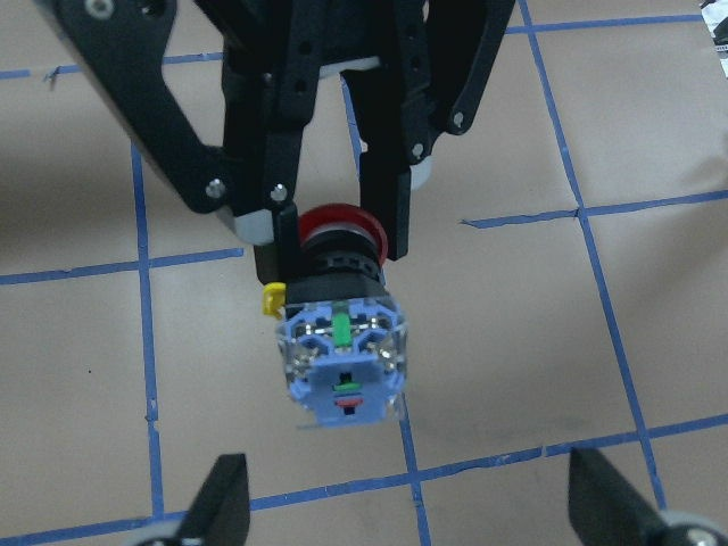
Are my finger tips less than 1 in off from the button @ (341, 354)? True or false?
false

